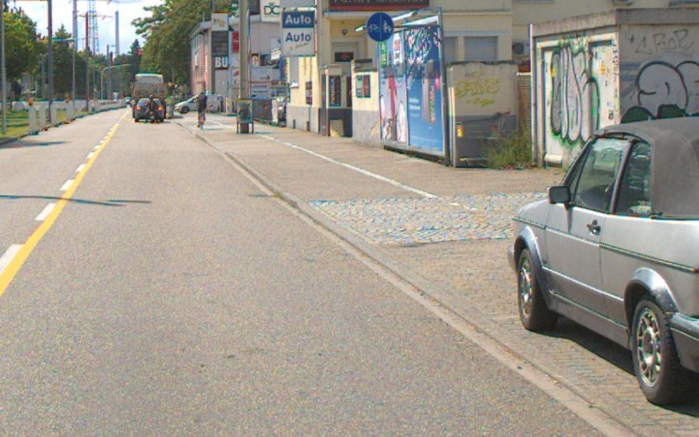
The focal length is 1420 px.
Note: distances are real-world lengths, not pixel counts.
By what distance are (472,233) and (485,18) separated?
36.6 m

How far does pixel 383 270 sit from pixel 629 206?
16.2 ft

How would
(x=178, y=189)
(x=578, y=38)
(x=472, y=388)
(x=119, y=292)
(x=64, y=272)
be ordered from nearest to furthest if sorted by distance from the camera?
(x=472, y=388) → (x=119, y=292) → (x=64, y=272) → (x=178, y=189) → (x=578, y=38)

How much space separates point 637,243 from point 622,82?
16.2 m

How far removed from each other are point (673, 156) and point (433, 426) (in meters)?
2.03

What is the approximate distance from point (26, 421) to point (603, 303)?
3677 mm

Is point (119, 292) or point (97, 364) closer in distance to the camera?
point (97, 364)

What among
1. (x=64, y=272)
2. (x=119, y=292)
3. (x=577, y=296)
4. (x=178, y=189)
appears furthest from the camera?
(x=178, y=189)

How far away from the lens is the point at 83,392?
7461mm

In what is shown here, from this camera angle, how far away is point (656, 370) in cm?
782

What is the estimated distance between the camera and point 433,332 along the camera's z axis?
9.73m

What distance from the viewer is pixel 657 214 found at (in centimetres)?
793

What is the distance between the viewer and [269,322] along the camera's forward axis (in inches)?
391

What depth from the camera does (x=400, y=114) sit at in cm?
3506

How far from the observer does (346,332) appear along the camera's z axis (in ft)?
31.6

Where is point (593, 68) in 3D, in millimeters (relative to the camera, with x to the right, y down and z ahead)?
(4233, -2505, 25247)

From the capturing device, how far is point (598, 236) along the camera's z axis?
341 inches

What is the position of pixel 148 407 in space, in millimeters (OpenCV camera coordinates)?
(-1002, 897, 7074)

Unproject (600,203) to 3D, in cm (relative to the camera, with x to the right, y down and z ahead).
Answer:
(148, -9, 870)

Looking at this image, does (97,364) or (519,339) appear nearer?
(97,364)

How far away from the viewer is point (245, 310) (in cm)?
1036

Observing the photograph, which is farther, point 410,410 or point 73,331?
point 73,331

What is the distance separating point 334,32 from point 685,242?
45391 millimetres
